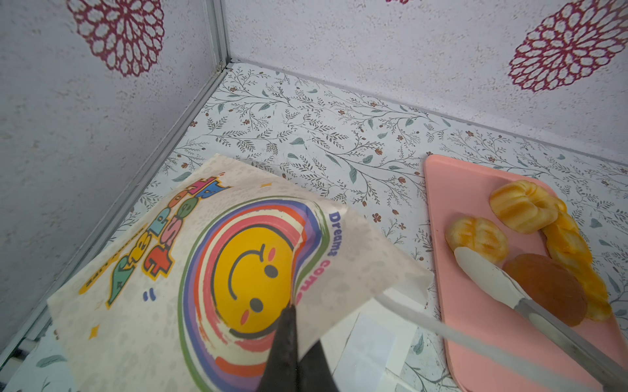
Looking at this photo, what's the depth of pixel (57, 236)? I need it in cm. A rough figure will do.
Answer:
32 cm.
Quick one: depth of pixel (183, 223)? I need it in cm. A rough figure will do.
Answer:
17 cm.
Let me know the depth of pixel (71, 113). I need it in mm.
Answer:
299 mm.
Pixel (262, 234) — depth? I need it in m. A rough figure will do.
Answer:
0.13 m.
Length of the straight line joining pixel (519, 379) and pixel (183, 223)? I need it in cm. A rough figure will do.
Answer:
45 cm.
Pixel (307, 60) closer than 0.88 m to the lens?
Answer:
Yes.
